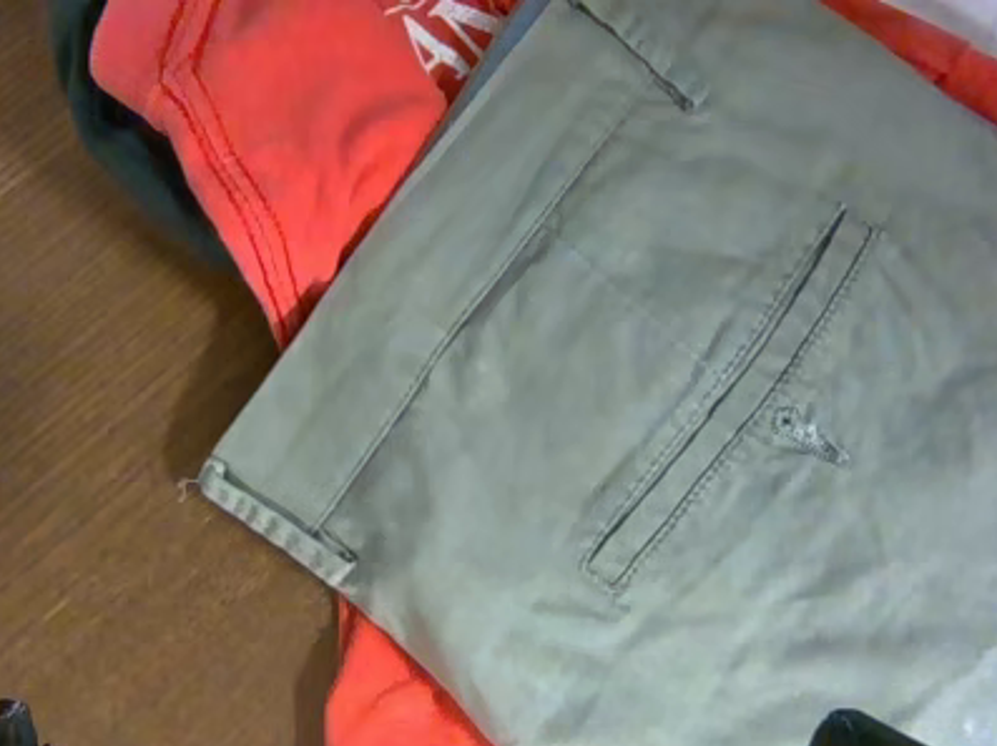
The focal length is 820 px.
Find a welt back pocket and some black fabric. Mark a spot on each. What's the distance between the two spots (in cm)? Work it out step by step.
Welt back pocket: pixel (689, 448), depth ≈ 23.7 cm
Black fabric: pixel (136, 154), depth ≈ 21.3 cm
Offset in the image plane ≈ 17.1 cm
Depth offset = 23.7 - 21.3 = 2.4 cm
Distance = √(offset in the image plane² + depth offset²) = √(17.1² + 2.4²) = 17.3 cm
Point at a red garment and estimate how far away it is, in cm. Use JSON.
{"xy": [282, 86], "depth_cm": 21.2}
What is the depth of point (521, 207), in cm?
23.0
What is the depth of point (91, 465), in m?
0.249
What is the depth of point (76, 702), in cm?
24.1
